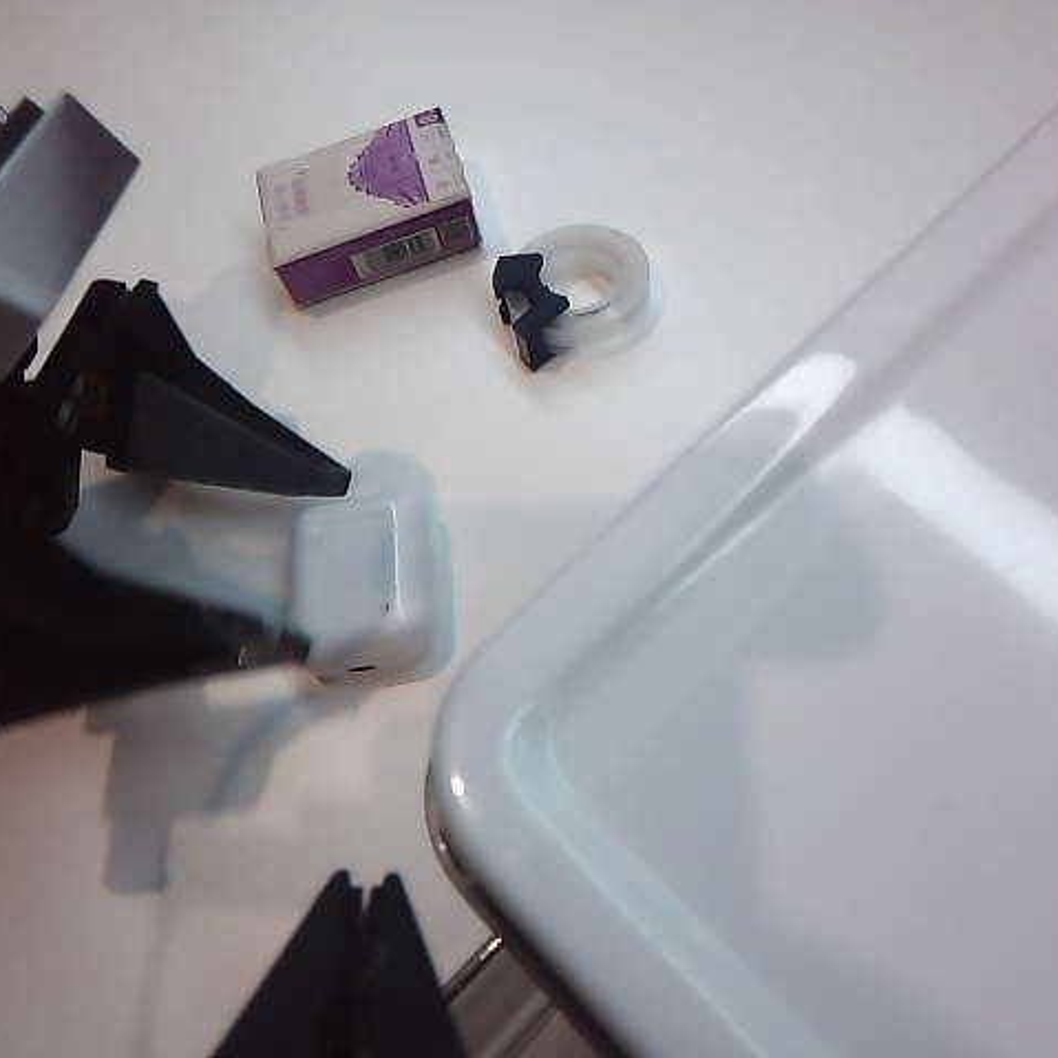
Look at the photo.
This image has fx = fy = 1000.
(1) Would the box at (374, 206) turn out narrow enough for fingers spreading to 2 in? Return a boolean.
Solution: false
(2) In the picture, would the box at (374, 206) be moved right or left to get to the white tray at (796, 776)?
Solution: right
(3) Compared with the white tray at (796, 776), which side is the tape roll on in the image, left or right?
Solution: left
